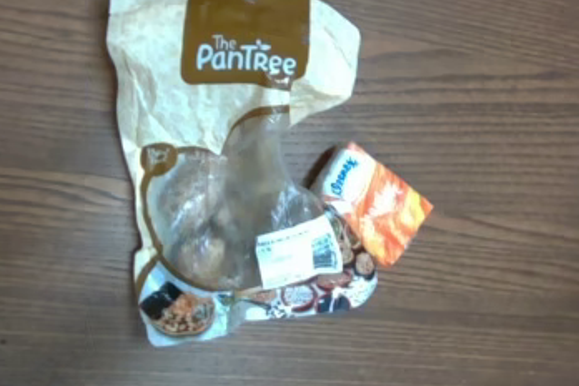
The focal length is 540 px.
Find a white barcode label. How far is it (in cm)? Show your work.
Pixel: (298, 252)
Opposite edges: (258, 262), (337, 242)
Size in pixels = √((337 - 258)² + (262 - 242)²) = 81 px
True size ≈ 4.7 cm
Depth = focal length · true size / size in pixels = 540 · 4.7 / 81 = 31.3 cm
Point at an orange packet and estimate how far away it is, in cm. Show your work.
Pixel: (383, 208)
Opposite edges: (326, 167), (411, 239)
Size in pixels = √((411 - 326)² + (239 - 167)²) = 111 px
True size ≈ 7.6 cm
Depth = focal length · true size / size in pixels = 540 · 7.6 / 111 = 37.0 cm
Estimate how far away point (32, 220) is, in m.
0.323
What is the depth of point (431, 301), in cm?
39.1
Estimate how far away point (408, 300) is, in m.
0.386
